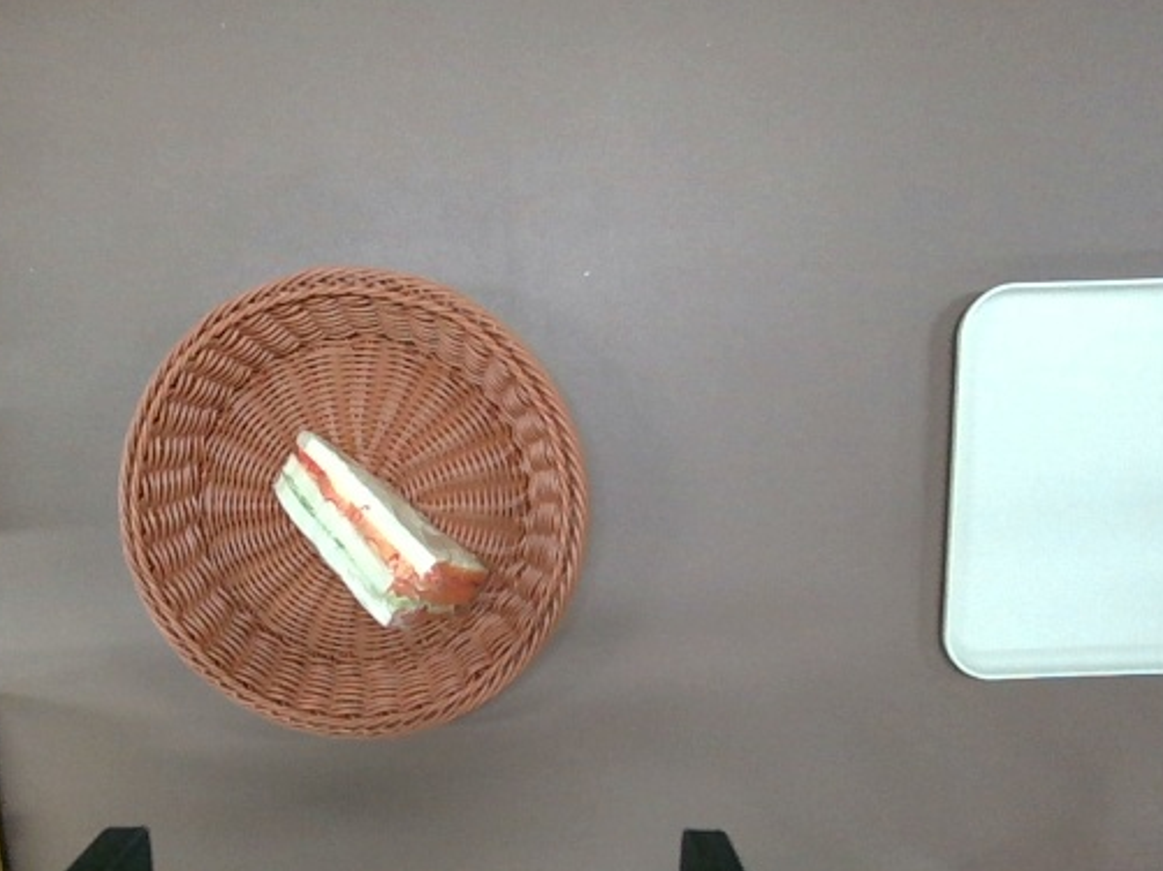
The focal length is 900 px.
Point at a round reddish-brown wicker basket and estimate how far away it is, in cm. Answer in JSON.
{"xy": [195, 404], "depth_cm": 57.3}
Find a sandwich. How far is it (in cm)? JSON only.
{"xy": [376, 531], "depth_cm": 51.5}
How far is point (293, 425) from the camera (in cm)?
59.3
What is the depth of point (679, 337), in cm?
59.5
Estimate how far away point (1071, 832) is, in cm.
64.7
